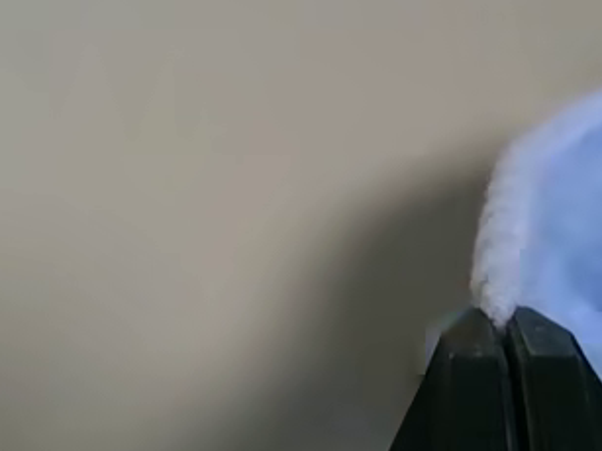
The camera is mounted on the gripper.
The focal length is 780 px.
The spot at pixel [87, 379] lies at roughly 6 inches from the camera.
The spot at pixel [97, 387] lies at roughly 6 inches from the camera.
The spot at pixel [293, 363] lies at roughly 7 inches from the camera.
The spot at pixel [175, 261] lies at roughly 7 inches from the camera.
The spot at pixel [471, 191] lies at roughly 10 inches from the camera.
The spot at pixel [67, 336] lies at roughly 7 inches from the camera.
